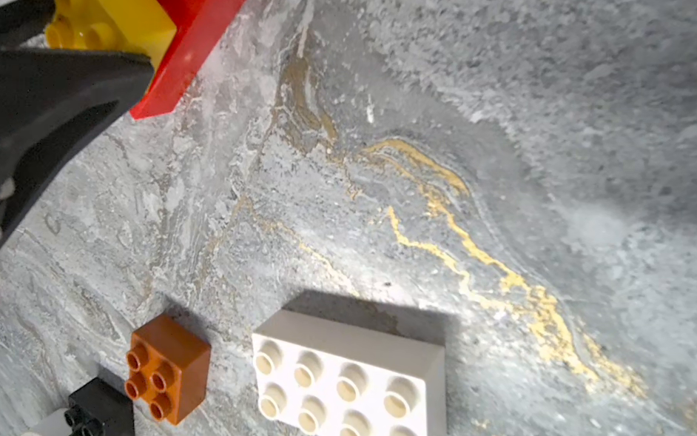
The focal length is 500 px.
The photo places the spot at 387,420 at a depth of one hundred fifty-nine millimetres.
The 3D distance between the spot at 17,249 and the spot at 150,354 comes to one hundred thirty-seven millimetres.
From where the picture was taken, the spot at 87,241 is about two hundred forty-two millimetres away.
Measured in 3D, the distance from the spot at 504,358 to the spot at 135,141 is one hundred sixty-two millimetres.
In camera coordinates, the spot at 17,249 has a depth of two hundred seventy-eight millimetres.
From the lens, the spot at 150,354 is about two hundred eleven millimetres away.
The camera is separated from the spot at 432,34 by one hundred forty millimetres.
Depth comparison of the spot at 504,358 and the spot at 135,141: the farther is the spot at 135,141.
